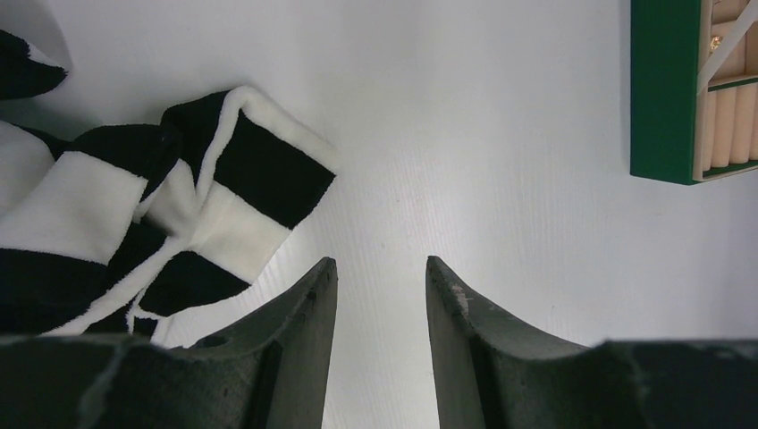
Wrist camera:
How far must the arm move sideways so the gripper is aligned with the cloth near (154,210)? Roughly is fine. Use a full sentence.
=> The left/right gap between the gripper fingers and the cloth near (154,210) measures 6 inches left.
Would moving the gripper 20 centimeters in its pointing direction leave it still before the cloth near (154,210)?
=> No.
